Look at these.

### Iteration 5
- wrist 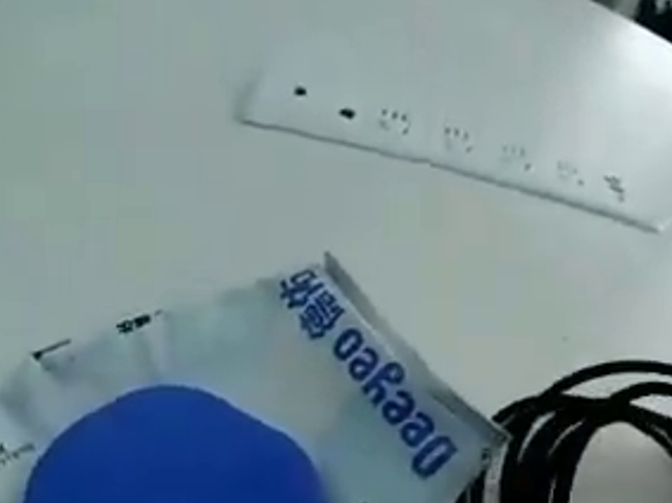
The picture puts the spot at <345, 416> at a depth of 164 mm.
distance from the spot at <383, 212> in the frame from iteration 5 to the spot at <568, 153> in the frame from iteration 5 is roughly 175 mm

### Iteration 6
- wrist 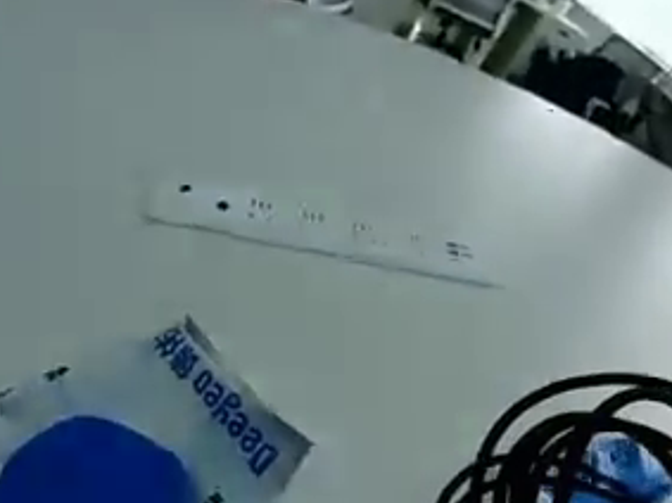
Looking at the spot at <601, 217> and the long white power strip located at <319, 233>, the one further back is the spot at <601, 217>.
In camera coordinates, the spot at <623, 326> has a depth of 429 mm.
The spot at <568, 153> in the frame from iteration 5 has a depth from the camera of 335 mm.
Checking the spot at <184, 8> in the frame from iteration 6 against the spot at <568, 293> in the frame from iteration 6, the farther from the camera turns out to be the spot at <184, 8> in the frame from iteration 6.
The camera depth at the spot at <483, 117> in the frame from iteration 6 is 701 mm.
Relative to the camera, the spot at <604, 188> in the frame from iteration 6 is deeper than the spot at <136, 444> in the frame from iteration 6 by 490 mm.
